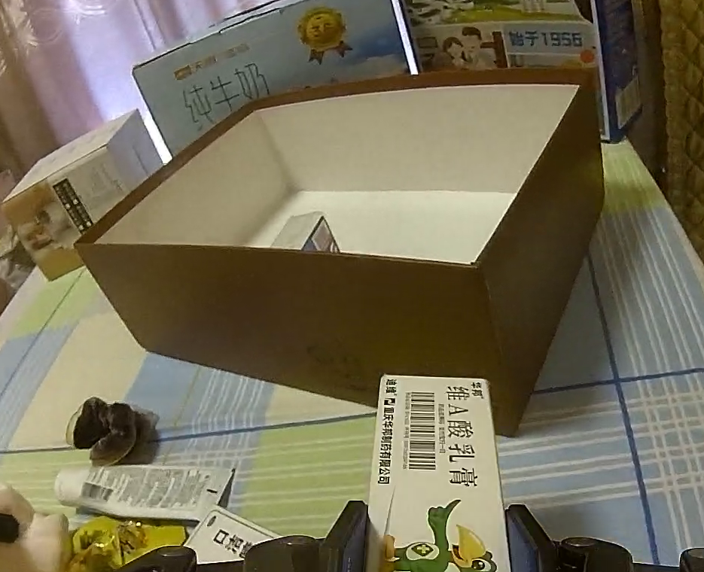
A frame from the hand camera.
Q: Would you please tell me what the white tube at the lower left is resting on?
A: The white tube is resting on the checked tablecloth.
Q: In terms of distance to the camera, which is greater: the spot at 438,509 or the surface at 629,239?
A: The surface at 629,239.
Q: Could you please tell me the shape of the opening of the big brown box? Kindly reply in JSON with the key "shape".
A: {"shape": "rectangular"}
Q: Find the distance between the open brown cardboard box at 363,313 and the camera. (in mm)
A: 275 mm.
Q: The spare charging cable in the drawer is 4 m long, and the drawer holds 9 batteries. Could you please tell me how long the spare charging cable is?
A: 4 m
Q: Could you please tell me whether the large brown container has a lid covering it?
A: No, the large brown container is open at the top.
